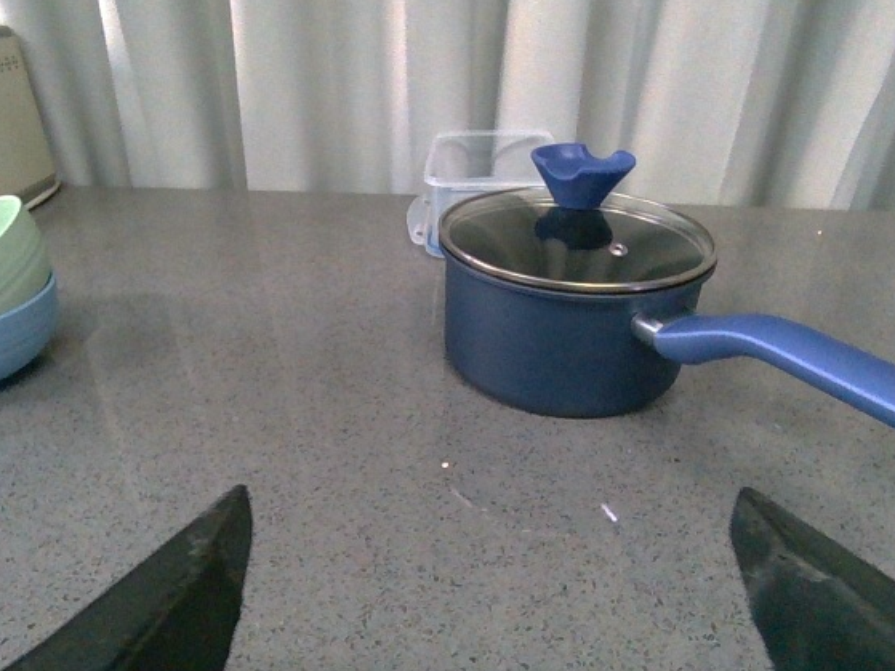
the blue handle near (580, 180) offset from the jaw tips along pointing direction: 0.29 m.
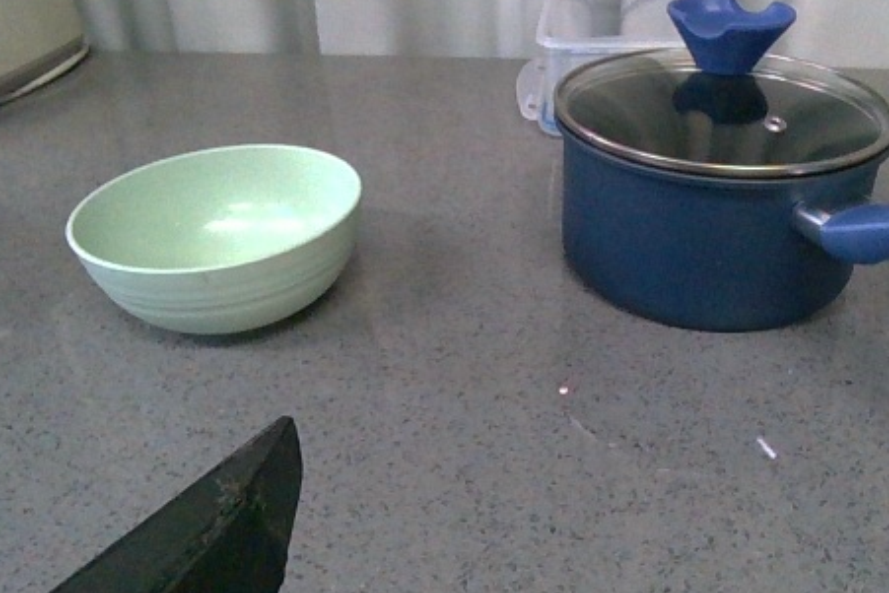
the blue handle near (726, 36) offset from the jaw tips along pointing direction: 0.29 m.
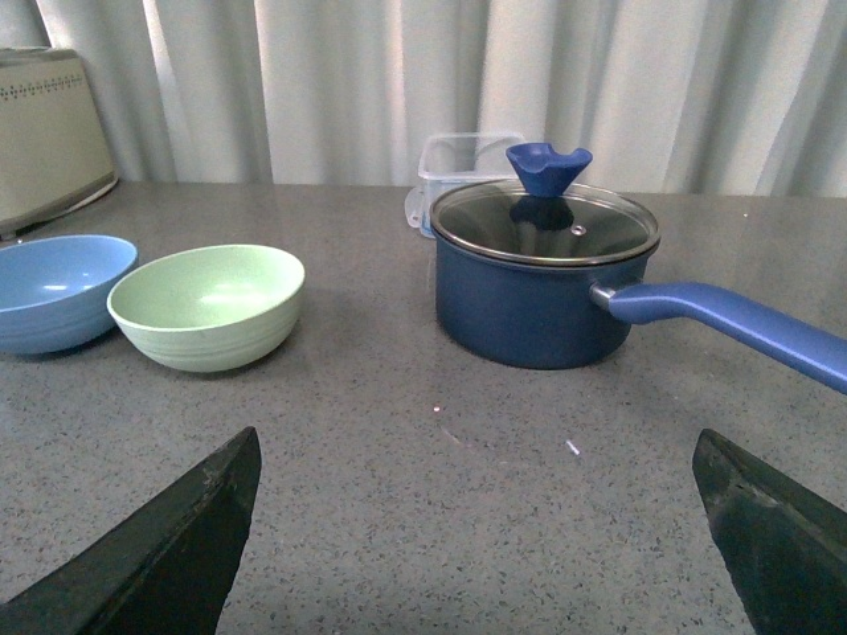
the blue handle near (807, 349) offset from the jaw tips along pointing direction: 0.13 m.
